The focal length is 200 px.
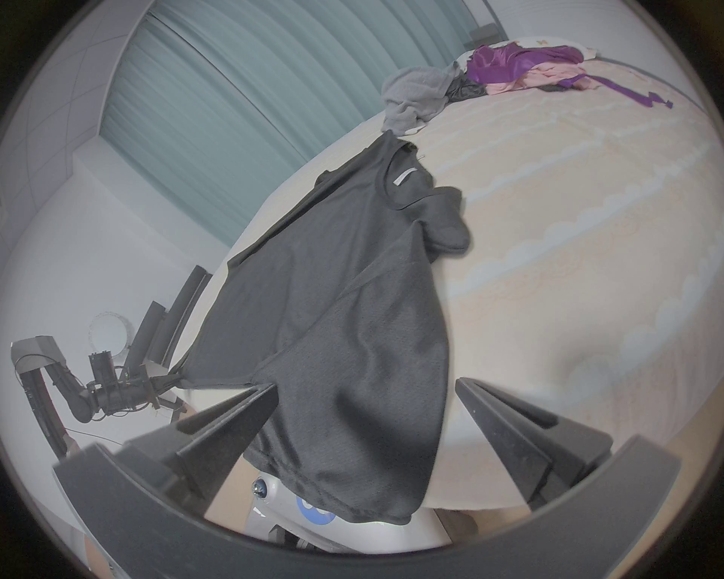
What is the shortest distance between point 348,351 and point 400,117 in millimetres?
423

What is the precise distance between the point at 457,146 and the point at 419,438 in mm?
302

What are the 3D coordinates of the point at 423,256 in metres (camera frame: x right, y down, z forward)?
(0.042, -0.022, 0.127)

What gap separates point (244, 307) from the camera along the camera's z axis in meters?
0.30

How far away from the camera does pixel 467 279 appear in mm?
111

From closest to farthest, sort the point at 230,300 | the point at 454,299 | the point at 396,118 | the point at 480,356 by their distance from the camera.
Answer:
the point at 480,356
the point at 454,299
the point at 396,118
the point at 230,300

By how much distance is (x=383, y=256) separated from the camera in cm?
14.5

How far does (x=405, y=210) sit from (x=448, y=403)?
0.522 feet

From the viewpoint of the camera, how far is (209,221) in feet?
6.31

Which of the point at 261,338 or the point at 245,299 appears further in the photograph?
the point at 245,299

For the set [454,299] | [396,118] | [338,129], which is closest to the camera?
[454,299]

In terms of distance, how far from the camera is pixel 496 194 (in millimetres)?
130

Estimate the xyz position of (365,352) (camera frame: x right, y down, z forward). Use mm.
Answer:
(2, 38, 114)

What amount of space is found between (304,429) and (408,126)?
0.48m

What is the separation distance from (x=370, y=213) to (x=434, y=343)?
0.16m

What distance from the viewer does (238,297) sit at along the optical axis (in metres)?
0.35

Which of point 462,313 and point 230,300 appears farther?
point 230,300

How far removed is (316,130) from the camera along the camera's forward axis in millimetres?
1233

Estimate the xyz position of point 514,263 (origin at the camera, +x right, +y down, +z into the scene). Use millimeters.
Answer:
(90, -15, 96)

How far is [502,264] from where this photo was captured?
10.1 centimetres

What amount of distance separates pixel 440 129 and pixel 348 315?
35.1cm

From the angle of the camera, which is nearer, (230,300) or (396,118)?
(396,118)

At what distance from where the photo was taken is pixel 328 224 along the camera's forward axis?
0.887ft
